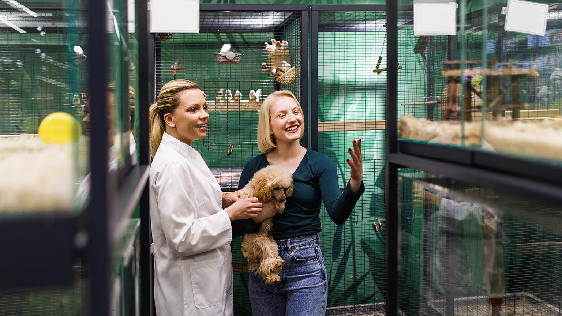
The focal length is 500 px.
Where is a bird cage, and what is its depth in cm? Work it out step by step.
Location: (236, 85)
Edge pixels: (236, 312), (240, 6)
Size in pixels = √((240 - 236)² + (312 - 6)²) = 306 px
True size ≈ 173.0 cm
Depth = focal length × true size / size in pixels = 500 × 173.0 / 306 = 282.7 cm
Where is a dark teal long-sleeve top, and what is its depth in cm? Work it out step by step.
Location: (306, 196)
Edge pixels: (232, 222), (364, 190)
Size in pixels = √((364 - 232)² + (222 - 190)²) = 136 px
True size ≈ 53.9 cm
Depth = focal length × true size / size in pixels = 500 × 53.9 / 136 = 198.2 cm
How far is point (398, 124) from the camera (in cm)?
134.6
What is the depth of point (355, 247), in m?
3.073
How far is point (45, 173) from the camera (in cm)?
81.8
